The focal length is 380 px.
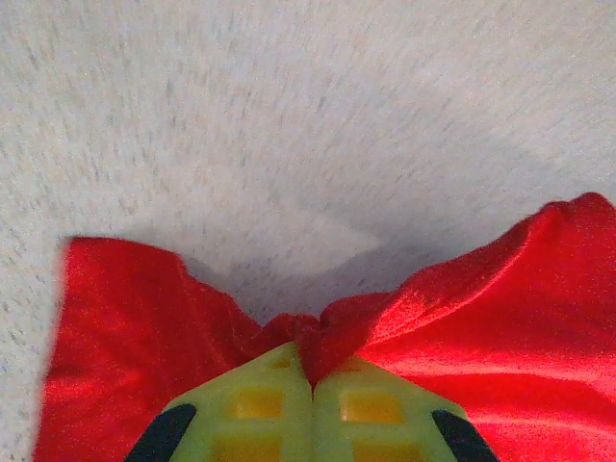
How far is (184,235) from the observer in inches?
9.41

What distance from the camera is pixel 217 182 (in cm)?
24.6

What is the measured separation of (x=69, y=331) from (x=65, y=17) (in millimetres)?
202

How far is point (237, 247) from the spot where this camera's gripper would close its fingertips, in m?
0.159

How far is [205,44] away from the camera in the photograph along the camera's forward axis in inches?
10.07

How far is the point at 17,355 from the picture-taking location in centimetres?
21.7

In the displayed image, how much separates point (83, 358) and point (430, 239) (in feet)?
0.770

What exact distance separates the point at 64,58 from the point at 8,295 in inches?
6.02

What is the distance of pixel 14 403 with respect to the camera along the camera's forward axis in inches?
8.41

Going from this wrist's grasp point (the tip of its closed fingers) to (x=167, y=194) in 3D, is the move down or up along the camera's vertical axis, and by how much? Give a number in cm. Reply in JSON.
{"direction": "up", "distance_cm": 5.7}

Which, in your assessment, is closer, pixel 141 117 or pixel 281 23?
pixel 141 117

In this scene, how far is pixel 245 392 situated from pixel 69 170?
22.3cm

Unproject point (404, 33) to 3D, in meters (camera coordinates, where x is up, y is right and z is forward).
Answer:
(0.148, 0.073, 0.280)

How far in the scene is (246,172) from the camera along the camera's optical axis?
25.0cm

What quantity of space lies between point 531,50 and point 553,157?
0.088 m

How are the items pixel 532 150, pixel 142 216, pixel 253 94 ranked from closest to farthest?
pixel 142 216 < pixel 253 94 < pixel 532 150

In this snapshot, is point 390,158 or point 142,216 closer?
point 142,216

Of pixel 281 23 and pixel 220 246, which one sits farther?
pixel 281 23

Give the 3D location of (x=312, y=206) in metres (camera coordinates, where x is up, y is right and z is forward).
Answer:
(0.016, 0.003, 0.253)

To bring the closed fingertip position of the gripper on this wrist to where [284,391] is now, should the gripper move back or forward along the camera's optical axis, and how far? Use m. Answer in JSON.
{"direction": "back", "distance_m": 0.023}

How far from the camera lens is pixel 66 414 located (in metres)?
0.215

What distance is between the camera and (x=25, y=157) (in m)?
0.230

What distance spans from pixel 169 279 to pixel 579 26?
374mm

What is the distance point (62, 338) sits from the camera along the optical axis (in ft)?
0.725

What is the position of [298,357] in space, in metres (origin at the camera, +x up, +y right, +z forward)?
(-0.028, -0.002, 0.082)

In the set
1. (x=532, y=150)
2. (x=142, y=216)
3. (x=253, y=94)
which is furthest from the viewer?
(x=532, y=150)

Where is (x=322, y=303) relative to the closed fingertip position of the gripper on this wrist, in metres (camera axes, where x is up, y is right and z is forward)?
(-0.014, 0.009, 0.154)
